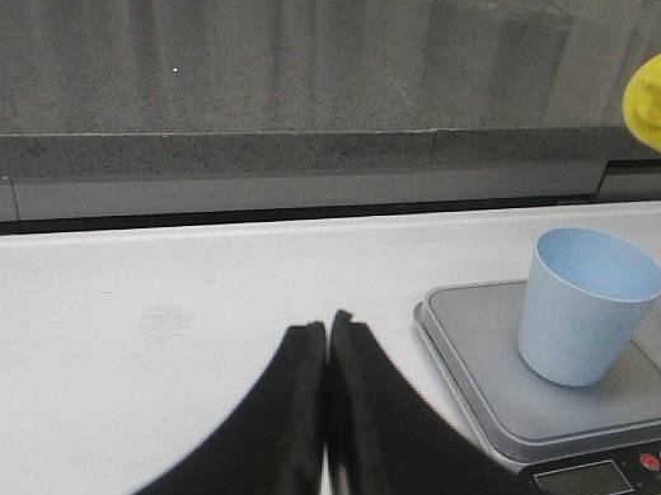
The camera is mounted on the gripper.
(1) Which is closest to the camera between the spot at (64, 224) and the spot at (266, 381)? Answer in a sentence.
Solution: That would be the spot at (266, 381).
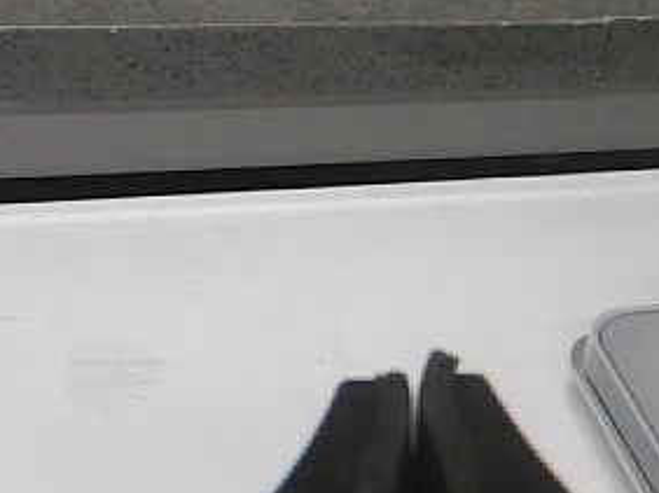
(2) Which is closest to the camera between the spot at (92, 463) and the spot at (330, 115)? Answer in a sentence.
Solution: That would be the spot at (92, 463).
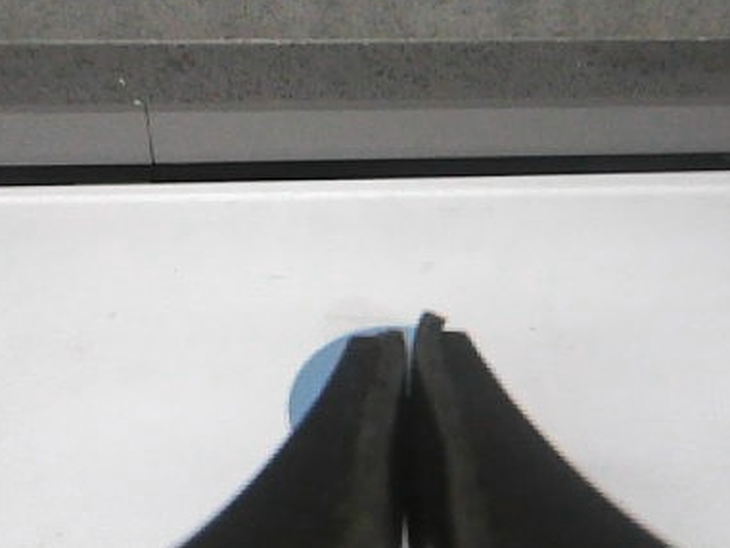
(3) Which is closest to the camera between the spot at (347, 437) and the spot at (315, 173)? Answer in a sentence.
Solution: That would be the spot at (347, 437).
